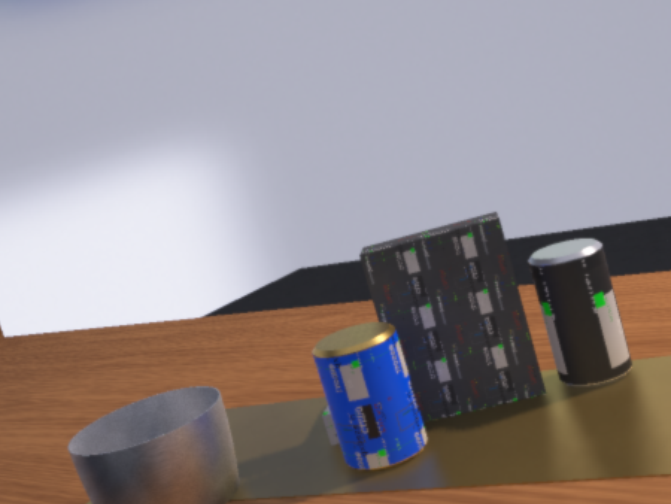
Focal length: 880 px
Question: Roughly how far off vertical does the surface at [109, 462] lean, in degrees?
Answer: 2 degrees

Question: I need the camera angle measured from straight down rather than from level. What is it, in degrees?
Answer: 81 degrees

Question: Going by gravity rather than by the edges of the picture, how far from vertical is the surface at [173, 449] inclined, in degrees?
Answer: 2 degrees

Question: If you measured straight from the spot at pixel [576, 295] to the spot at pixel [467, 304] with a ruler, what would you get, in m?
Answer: 0.09 metres

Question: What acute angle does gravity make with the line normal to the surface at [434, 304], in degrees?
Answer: 90 degrees

